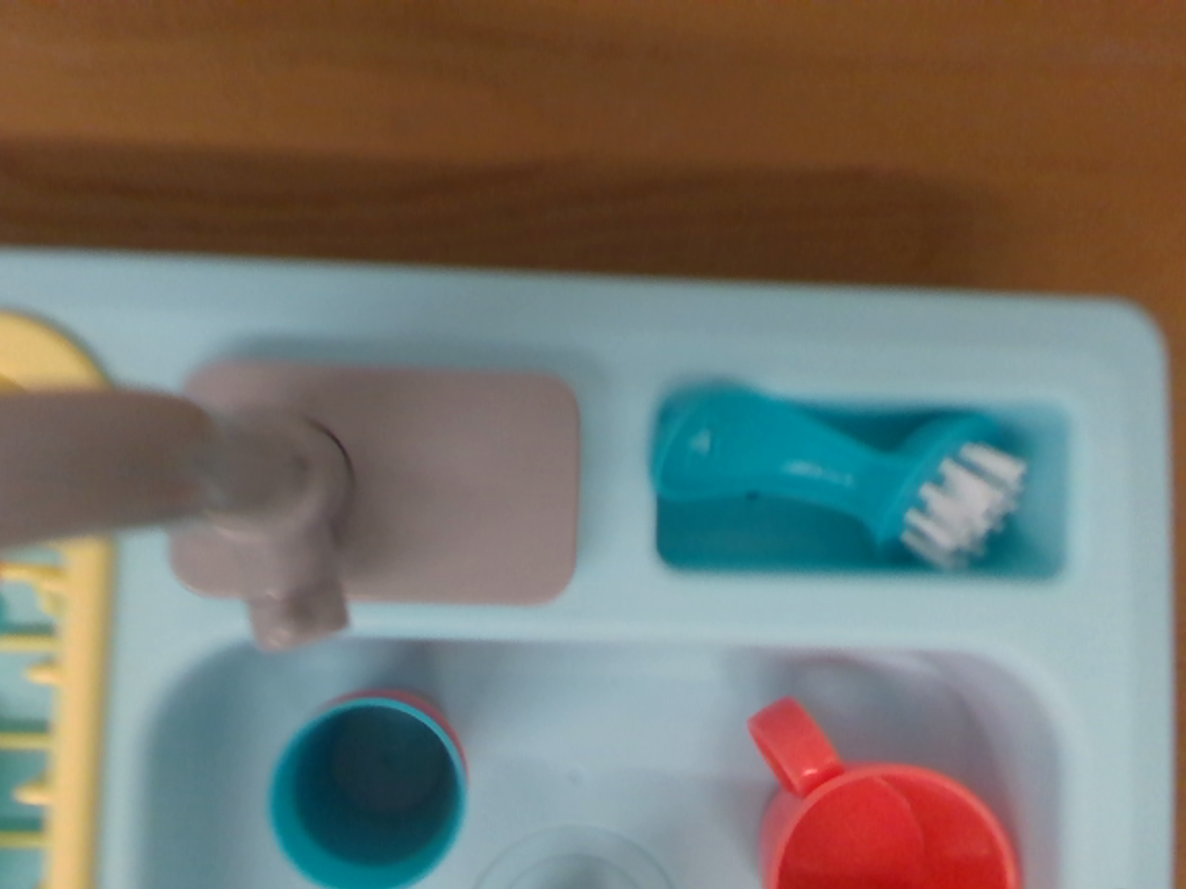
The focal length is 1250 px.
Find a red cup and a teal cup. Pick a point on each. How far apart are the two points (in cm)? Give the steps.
Red cup: pixel (863, 834), depth: about 33.6 cm
Teal cup: pixel (369, 787), depth: about 32.2 cm
Difference in the image plane: about 13.1 cm
Depth difference = 33.6 - 32.2 = 1.4 cm
Straight-line distance = sqrt(difference in the image plane^2 + depth difference^2) = sqrt(13.1^2 + 1.4^2) = 13.2 cm
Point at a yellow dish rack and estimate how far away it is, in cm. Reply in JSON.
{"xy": [7, 838], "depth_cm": 32.4}
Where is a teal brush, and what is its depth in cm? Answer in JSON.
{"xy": [935, 494], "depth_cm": 28.8}
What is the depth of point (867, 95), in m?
0.384
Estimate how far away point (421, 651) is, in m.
0.335
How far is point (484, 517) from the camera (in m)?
0.258
